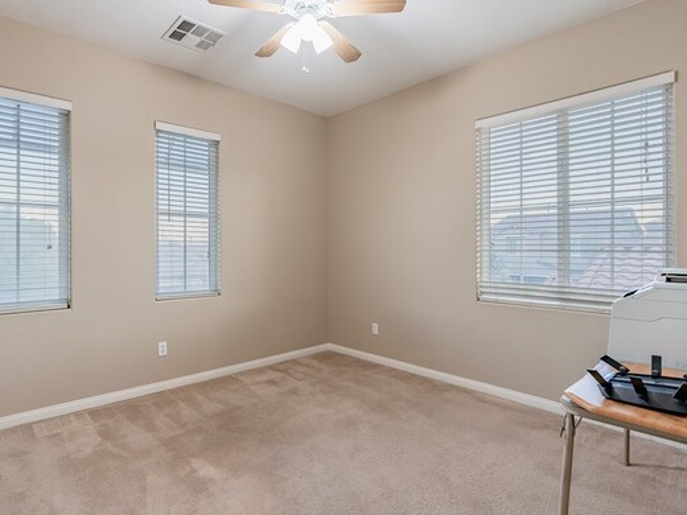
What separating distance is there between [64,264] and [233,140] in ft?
6.05

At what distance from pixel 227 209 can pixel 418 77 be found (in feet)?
7.05

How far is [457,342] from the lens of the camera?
363cm

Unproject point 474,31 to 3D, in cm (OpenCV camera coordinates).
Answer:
(93, -163, 292)

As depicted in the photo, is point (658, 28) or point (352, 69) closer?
point (658, 28)

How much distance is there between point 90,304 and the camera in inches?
115

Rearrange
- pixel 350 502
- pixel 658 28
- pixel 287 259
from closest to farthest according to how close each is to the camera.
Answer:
1. pixel 350 502
2. pixel 658 28
3. pixel 287 259

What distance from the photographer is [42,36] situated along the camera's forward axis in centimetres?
264

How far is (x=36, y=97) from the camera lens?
2632 mm

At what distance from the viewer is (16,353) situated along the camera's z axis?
260 centimetres

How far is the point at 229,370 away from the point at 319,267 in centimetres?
155

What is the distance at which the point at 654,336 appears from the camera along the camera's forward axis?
6.13 ft

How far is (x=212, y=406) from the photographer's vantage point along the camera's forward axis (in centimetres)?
304

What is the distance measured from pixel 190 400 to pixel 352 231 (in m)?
2.38

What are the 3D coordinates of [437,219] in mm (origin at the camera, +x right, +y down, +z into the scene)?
(851, -348, 3748)

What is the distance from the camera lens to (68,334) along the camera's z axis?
9.25 ft

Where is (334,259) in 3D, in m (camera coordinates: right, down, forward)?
(-0.11, 0.02, 4.71)

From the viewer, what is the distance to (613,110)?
2825mm

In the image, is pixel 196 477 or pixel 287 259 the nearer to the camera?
pixel 196 477

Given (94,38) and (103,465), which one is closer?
(103,465)

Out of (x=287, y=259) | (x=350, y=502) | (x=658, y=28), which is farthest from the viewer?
(x=287, y=259)

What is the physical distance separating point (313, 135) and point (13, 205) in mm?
2987

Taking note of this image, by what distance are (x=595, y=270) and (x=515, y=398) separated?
1136 millimetres
